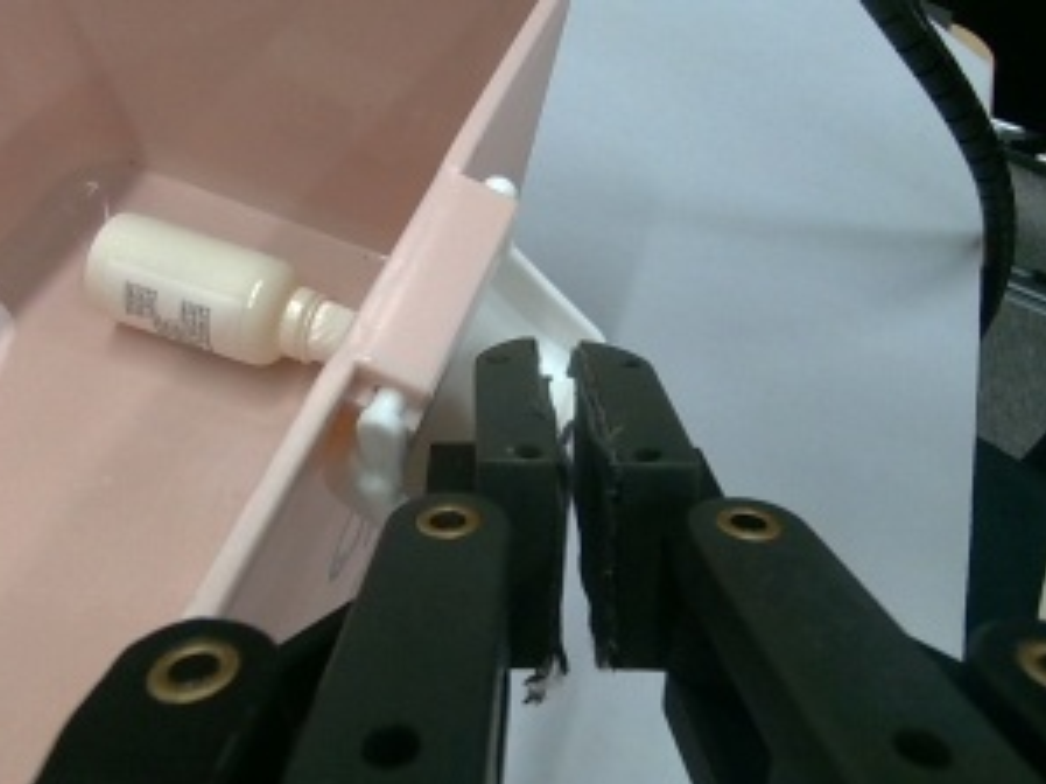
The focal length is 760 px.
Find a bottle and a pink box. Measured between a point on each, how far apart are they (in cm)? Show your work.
Bottle: at (180, 285), depth ~ 20.6 cm
Pink box: at (50, 481), depth ~ 19.6 cm
Gap across the image ~ 6.0 cm
Depth gap = 20.6 - 19.6 = 1.0 cm
Distance = sqrt(gap across the image**2 + depth gap**2) = sqrt(6.0**2 + 1.0**2) = 6.1 cm
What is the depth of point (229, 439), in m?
0.210
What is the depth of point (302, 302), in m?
0.211
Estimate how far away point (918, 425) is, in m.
0.254
